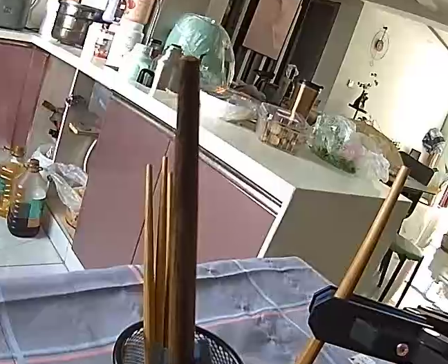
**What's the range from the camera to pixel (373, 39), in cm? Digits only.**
473.6

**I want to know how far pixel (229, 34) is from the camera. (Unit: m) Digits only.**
3.624

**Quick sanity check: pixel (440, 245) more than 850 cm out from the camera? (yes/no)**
No

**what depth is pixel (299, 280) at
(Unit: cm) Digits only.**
63.7

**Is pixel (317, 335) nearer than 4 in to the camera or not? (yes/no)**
No

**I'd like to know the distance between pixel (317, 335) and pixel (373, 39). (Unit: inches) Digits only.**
206.1

